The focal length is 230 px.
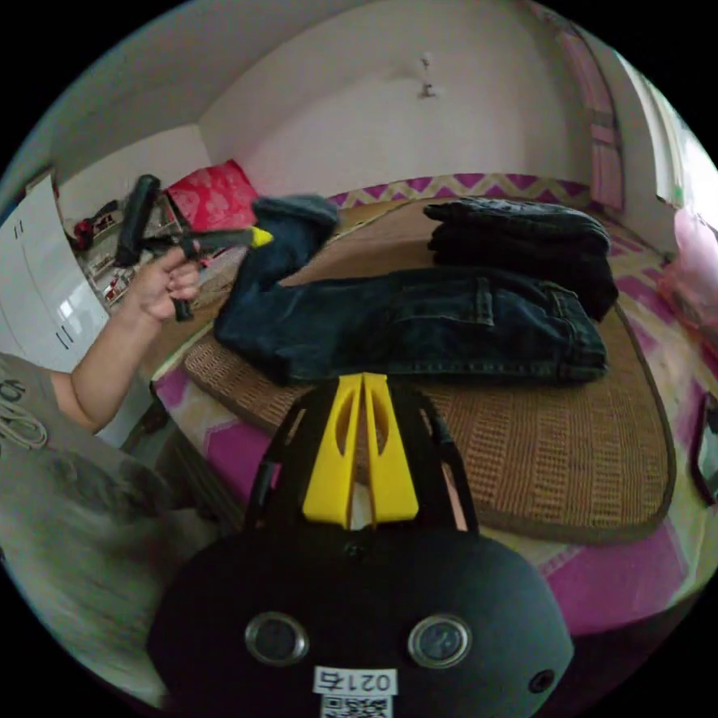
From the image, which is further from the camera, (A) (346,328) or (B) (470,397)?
(A) (346,328)

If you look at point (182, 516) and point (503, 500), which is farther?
point (182, 516)

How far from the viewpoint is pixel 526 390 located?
23.1 centimetres

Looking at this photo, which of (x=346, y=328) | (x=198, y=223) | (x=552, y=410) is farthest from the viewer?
(x=198, y=223)

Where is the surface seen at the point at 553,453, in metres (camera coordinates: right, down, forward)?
(0.195, 0.091, 0.169)

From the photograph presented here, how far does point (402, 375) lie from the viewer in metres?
0.269

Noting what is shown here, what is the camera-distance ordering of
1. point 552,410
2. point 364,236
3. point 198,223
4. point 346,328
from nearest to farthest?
point 552,410, point 346,328, point 364,236, point 198,223

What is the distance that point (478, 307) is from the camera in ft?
0.903

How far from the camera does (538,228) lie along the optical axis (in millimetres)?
299

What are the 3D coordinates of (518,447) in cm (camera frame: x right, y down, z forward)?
(16.2, 8.7, 19.0)

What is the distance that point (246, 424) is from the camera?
31.5 centimetres

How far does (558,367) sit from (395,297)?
0.286 meters

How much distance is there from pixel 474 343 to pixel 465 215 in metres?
0.319

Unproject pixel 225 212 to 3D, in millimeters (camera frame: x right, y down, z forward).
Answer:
(-1477, -1634, 2048)

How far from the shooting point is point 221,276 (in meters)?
0.982

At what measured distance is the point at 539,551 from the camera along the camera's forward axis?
11.8cm

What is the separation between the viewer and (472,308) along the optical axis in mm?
277

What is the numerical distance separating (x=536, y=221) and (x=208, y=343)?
783mm

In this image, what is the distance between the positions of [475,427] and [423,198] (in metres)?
2.029

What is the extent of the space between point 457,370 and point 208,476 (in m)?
0.591

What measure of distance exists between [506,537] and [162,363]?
0.870 meters

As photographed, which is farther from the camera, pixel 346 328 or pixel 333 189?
pixel 333 189

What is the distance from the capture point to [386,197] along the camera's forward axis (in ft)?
5.845
